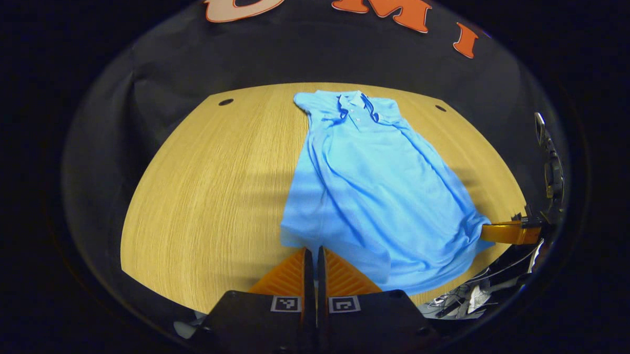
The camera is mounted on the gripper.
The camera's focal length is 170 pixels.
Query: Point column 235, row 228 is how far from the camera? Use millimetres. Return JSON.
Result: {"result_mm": 203}
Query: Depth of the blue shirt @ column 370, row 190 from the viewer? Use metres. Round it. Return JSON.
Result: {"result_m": 0.24}
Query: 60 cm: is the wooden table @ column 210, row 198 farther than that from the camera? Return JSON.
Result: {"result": false}
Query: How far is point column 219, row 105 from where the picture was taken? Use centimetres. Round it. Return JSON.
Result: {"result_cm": 46}
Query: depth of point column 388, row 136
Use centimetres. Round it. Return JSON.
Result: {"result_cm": 33}
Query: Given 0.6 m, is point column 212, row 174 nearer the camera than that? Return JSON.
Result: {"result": true}
